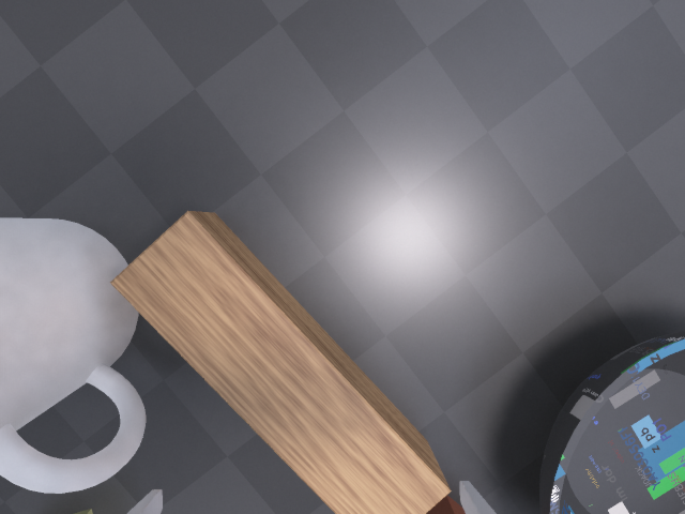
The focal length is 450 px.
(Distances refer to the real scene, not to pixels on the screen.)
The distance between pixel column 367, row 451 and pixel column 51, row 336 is 5 in.
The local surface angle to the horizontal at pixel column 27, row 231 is 90°.
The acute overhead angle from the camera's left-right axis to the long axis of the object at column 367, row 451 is 48°.
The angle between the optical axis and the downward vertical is 5°.
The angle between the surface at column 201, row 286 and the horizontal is 0°.
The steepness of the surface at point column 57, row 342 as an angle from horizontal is 90°.
